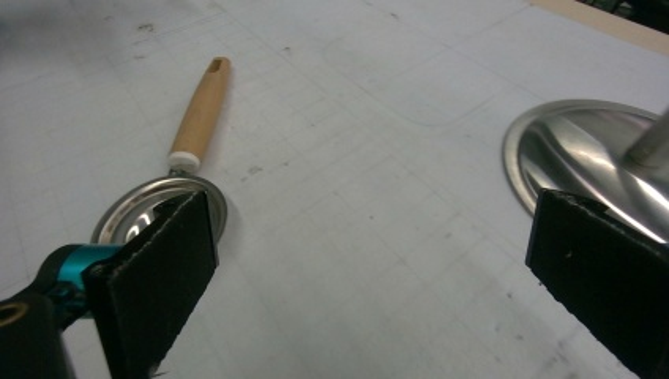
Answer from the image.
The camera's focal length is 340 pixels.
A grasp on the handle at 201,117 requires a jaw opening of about 2.2 centimetres.
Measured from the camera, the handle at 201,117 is 23.5 centimetres away.
